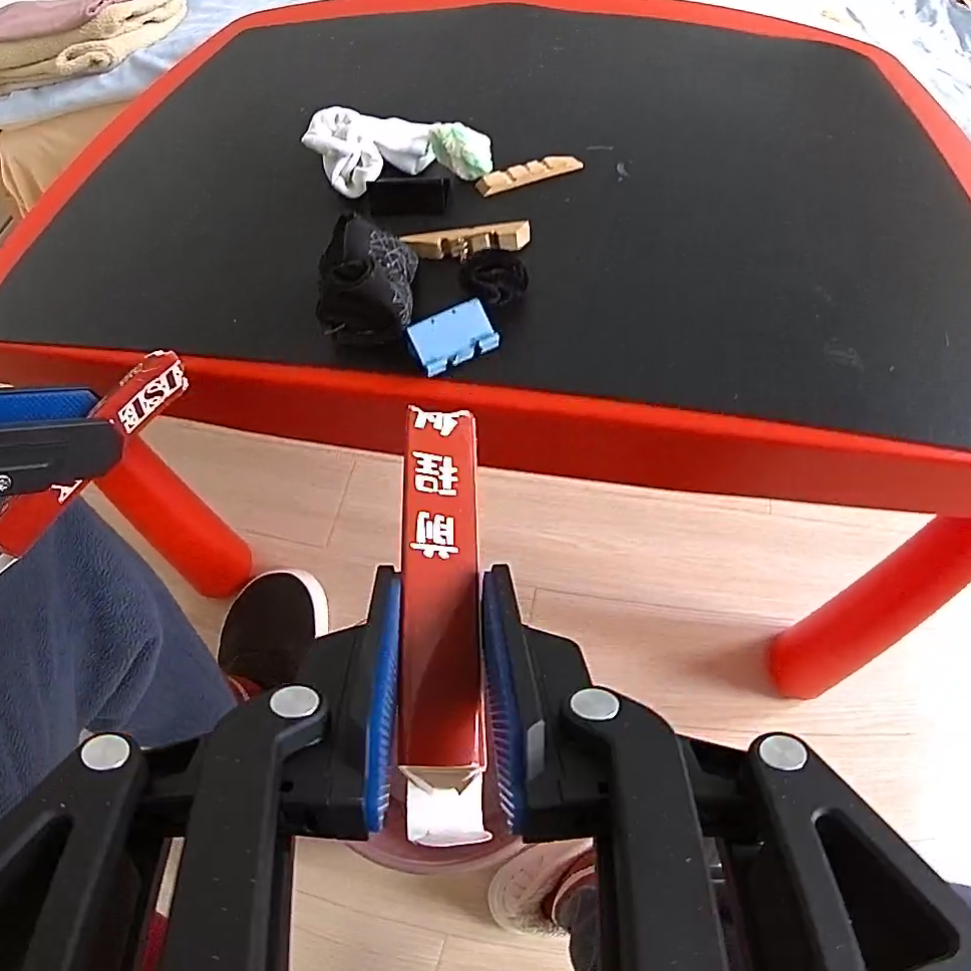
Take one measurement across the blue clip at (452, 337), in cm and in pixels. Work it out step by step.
Real size: about 3.5 cm
Edges: (410, 356), (491, 321)
Apparent size = sqrt((491 - 410)^2 + (356 - 321)^2) = 88 px
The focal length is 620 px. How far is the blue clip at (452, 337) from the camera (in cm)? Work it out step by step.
Depth = focal length * real size / apparent size = 620 * 3.5 / 88 = 24.7 cm
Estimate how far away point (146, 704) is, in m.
0.304
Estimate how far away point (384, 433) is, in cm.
26.3
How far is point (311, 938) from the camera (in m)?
0.475
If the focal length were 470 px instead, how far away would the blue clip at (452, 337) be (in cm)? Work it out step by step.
Depth = focal length * real size / apparent size = 470 * 3.5 / 88 = 18.7 cm
